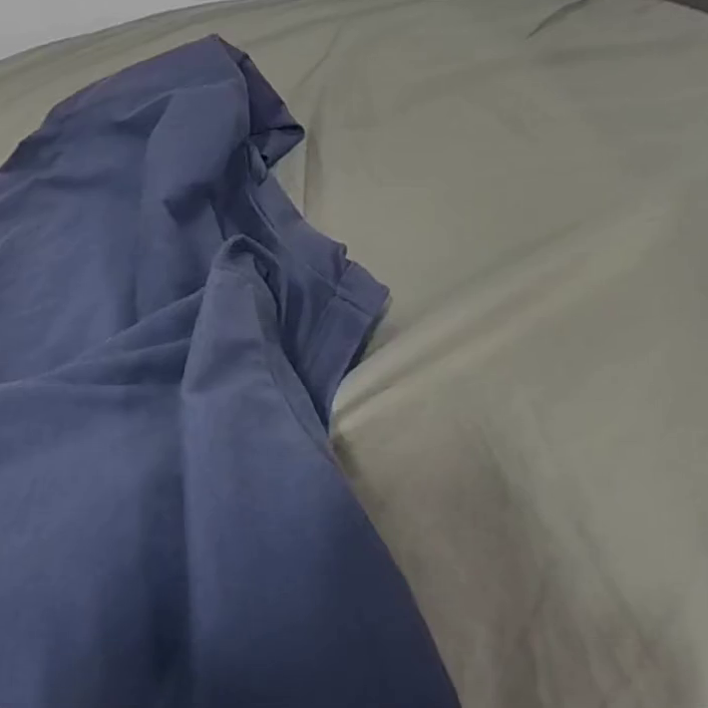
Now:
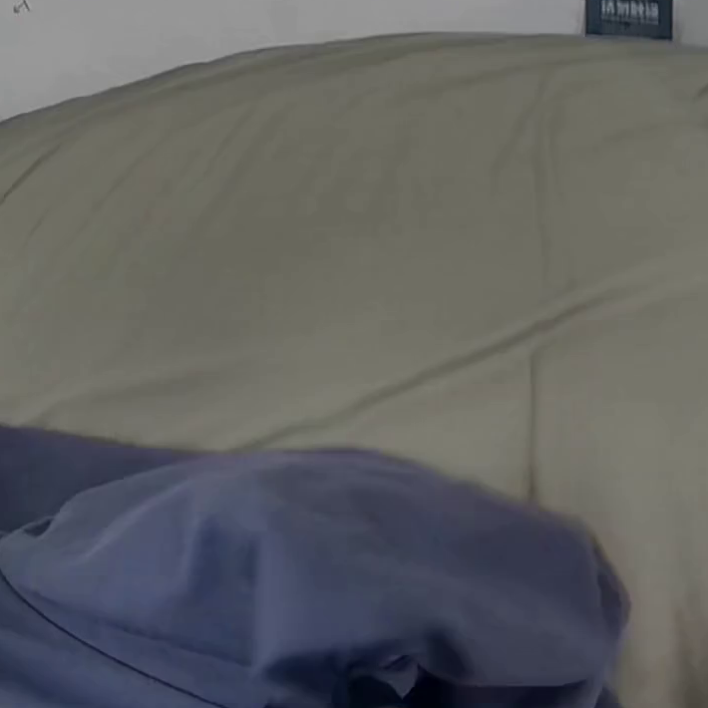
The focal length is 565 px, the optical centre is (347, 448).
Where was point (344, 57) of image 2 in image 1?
[113, 43]
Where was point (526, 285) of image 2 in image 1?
hidden
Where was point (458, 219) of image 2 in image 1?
hidden
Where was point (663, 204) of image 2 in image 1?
[494, 177]
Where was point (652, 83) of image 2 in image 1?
[478, 22]
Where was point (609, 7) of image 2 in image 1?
out of view
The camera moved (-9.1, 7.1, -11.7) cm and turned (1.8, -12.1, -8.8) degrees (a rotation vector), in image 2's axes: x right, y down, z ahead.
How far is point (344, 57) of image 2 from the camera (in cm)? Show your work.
Same point in image 1: (113, 43)
Lens distortion: too large to triangulate
Estimated depth: about 75.5 cm
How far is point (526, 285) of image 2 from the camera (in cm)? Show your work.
Same point in image 1: hidden, so can't triangulate
Estimated depth: about 32.7 cm
